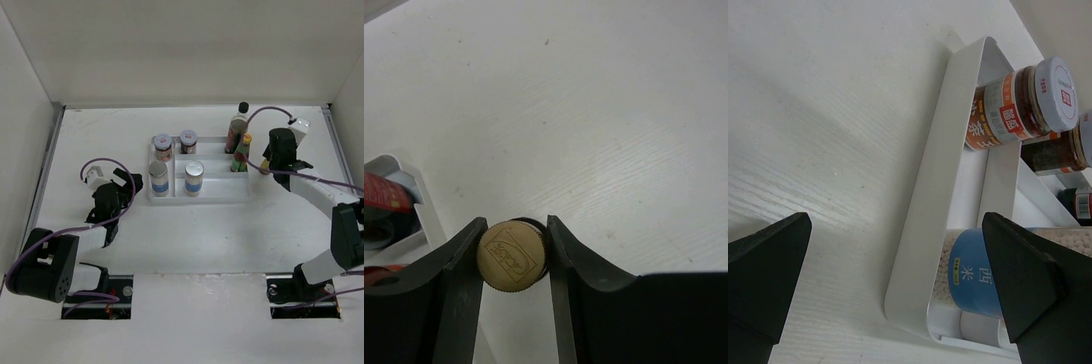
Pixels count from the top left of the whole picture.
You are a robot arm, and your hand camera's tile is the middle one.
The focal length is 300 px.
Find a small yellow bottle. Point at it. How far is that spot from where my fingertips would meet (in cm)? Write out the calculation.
Where the fingertips would meet: pixel (516, 223), depth ~ 14.9 cm
Small yellow bottle: pixel (510, 257), depth ~ 11.8 cm
Forward = object depth - fingertip depth = 11.8 - 14.9 = -3.1 cm
Right of the fingertips ~ -0.1 cm
Down from the fingertips ~ 0.9 cm
Straight-line distance = sqrt(forward**2 + right**2 + down**2) = sqrt((-3.1)**2 + (-0.1)**2 + 0.9**2) = 3.2 cm
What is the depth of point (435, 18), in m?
0.337
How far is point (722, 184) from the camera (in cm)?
25.4
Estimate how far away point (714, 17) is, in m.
0.288
